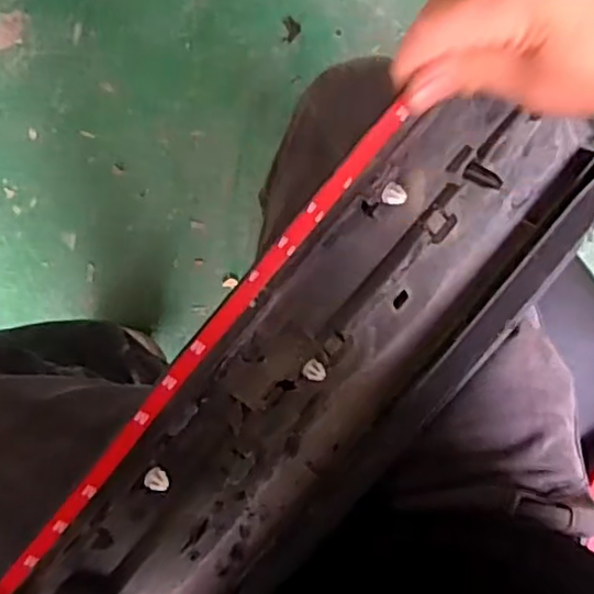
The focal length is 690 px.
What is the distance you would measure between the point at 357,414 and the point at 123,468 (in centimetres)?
17.9

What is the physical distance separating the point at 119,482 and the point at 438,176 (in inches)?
10.24

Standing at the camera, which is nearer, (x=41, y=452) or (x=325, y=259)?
(x=325, y=259)

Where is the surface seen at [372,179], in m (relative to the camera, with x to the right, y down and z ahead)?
(0.040, -0.062, 0.380)

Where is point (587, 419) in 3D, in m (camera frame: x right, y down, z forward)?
(0.252, 0.110, 0.606)

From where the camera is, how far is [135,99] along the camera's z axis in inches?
42.05

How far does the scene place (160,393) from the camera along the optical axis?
34.2cm

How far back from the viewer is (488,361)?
49.3 cm

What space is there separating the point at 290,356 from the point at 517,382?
19.2cm

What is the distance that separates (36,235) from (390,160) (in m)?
0.84

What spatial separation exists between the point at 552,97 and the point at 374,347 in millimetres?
194

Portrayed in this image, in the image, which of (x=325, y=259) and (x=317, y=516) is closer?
(x=325, y=259)

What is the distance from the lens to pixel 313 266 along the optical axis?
38.9 centimetres

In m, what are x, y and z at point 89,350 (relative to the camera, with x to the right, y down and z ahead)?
(-0.249, 0.067, 0.805)

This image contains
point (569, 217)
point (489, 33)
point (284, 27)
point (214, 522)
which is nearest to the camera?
point (489, 33)

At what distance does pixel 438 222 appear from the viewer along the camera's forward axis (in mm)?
440

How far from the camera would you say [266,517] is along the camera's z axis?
1.521ft

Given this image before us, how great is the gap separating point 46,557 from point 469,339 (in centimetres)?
29.9

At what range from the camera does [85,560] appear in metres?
0.39

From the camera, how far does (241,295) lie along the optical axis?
349 millimetres

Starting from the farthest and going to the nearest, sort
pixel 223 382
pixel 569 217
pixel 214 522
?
pixel 569 217 → pixel 214 522 → pixel 223 382

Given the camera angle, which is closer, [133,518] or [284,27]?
[133,518]

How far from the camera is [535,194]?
19.32 inches
